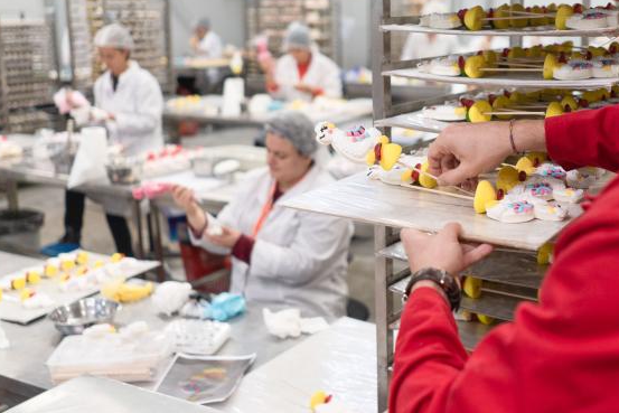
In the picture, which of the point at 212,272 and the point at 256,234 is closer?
the point at 256,234

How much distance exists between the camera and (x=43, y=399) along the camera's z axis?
1.88 meters

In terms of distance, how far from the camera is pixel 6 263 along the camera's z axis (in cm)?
353

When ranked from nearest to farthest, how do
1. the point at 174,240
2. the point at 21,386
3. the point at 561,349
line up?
the point at 561,349, the point at 21,386, the point at 174,240

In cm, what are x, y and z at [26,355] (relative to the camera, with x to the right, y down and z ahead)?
(-91, 48, 262)

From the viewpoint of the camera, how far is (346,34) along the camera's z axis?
11697mm

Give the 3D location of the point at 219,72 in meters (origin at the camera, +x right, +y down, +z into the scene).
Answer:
(-1.20, -1.81, 10.70)

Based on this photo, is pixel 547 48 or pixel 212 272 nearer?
pixel 547 48

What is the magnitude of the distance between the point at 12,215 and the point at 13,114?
143cm

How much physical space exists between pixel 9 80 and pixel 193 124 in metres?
3.62

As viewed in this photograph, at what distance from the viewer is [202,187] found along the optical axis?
15.3 feet

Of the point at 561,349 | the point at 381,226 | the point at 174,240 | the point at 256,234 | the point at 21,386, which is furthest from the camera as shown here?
the point at 174,240

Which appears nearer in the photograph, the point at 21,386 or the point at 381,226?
the point at 381,226

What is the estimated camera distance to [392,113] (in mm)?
2033

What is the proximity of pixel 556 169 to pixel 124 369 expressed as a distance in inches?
54.6

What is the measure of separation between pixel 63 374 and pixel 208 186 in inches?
94.6

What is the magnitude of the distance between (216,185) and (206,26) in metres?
7.49

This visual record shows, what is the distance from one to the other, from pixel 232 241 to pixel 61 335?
918 mm

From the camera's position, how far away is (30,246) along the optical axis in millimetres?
6211

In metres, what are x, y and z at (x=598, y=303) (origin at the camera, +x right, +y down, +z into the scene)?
(0.30, 0.10, 0.81)

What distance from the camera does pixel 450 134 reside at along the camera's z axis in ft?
5.26

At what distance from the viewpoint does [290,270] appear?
3.34 m

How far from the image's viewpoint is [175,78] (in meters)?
9.54
